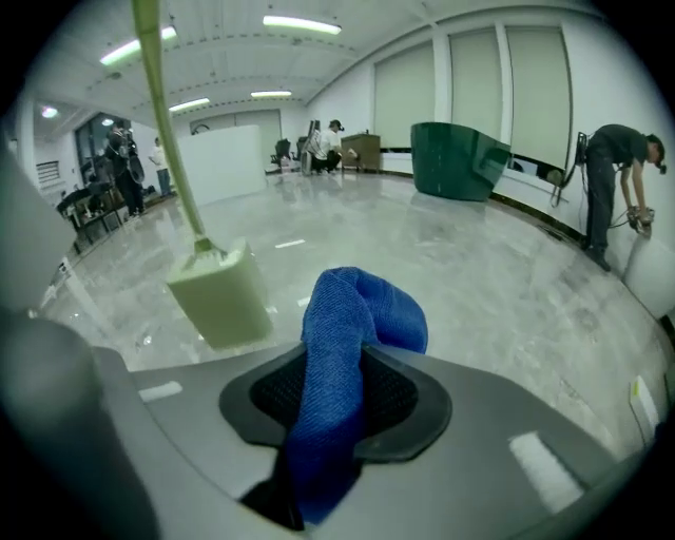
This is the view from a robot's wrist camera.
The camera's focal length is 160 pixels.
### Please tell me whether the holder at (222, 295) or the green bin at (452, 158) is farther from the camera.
The green bin

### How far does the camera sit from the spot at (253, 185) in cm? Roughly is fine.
119 centimetres

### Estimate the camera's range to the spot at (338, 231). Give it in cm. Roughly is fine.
46 centimetres

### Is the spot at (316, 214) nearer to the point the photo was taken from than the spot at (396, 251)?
No

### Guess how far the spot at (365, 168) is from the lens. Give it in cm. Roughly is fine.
292 centimetres

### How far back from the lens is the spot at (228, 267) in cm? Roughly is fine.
13 centimetres

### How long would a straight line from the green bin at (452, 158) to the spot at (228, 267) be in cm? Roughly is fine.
131 centimetres

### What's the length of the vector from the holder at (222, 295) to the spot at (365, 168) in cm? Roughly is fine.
347 centimetres

